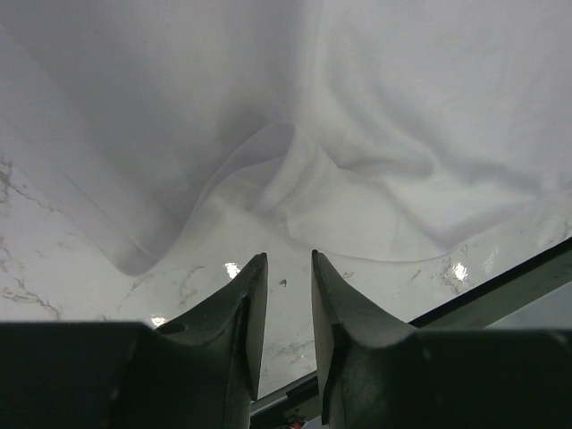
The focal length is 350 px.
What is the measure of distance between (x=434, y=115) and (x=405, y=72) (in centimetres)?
3.8

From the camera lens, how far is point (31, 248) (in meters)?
0.149

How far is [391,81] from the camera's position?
0.535ft

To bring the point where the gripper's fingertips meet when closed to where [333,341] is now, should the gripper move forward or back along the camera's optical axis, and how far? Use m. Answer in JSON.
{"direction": "back", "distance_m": 0.073}

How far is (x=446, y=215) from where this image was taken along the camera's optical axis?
0.264 metres

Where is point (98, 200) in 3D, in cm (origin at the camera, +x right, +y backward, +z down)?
(-8.1, -14.7, -0.6)

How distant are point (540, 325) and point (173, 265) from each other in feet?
2.357

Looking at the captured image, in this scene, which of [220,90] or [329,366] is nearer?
[329,366]

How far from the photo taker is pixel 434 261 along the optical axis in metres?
0.310

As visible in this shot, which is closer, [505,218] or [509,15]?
[509,15]

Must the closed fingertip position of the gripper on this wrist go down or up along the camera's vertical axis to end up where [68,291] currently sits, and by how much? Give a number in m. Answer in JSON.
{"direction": "down", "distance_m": 0.019}

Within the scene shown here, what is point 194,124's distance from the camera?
14.1 cm

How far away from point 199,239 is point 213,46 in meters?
0.096

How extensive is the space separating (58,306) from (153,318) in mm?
52

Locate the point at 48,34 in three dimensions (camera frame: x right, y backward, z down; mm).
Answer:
(-73, -105, -55)

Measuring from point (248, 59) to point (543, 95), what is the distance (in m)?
0.190

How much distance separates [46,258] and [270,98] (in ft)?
0.401

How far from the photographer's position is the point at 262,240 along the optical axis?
0.202 metres

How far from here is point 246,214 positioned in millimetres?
183

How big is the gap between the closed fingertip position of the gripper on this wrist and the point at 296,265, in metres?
0.084

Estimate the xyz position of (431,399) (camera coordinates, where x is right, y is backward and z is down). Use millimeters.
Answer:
(13, -33, 17)

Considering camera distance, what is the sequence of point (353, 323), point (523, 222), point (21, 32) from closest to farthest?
point (353, 323) → point (21, 32) → point (523, 222)

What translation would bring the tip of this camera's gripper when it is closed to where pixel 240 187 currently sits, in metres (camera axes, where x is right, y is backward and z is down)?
(-0.023, -0.020, -0.032)

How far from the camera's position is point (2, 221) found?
0.137 metres

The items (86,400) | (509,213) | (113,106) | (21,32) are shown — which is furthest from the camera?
(509,213)

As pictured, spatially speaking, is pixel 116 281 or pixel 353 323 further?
pixel 116 281

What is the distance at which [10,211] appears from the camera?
0.444 feet
